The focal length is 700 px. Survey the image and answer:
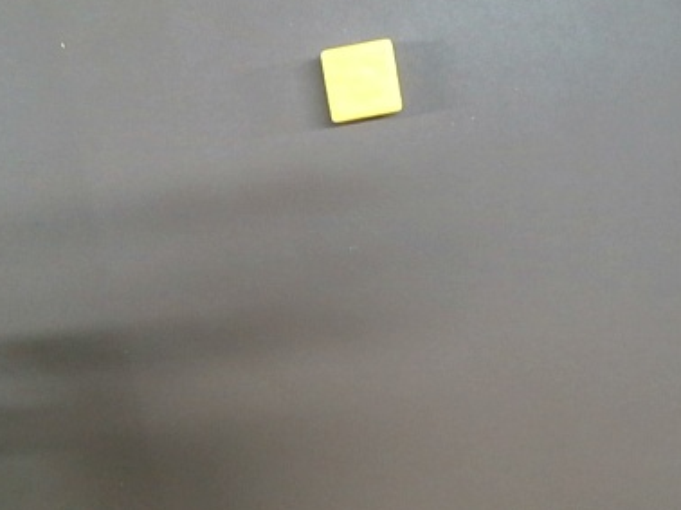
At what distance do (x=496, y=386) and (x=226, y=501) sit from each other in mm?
261

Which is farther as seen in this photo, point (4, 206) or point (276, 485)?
point (276, 485)

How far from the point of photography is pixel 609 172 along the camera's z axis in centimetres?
53.8

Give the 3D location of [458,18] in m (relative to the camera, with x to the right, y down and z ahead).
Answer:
(0.087, -0.174, 0.518)

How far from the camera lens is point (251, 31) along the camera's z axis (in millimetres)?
526

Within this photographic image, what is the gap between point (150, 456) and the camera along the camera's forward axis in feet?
2.005

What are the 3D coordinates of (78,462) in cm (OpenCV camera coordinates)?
(-23.2, 18.4, 61.6)

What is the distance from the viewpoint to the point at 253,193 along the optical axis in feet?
1.818

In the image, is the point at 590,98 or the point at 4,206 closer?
the point at 590,98

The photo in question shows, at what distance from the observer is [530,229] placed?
0.551 metres

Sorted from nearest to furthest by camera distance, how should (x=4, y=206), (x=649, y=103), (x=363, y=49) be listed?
1. (x=363, y=49)
2. (x=649, y=103)
3. (x=4, y=206)

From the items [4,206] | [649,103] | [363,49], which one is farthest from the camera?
[4,206]

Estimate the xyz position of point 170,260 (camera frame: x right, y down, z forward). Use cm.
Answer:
(-13.8, 0.5, 57.0)

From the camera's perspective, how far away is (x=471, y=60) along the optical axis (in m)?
0.524

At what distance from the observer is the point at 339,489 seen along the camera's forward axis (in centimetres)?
61.1

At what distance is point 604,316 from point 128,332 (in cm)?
39.4

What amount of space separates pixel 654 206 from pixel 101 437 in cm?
50.2

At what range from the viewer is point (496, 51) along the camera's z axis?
0.522m

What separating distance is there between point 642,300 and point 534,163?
0.146m

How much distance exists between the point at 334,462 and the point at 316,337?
0.116 meters

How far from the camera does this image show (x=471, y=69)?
0.525 meters

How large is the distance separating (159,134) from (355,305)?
0.673ft

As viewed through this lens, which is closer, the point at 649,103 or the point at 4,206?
the point at 649,103
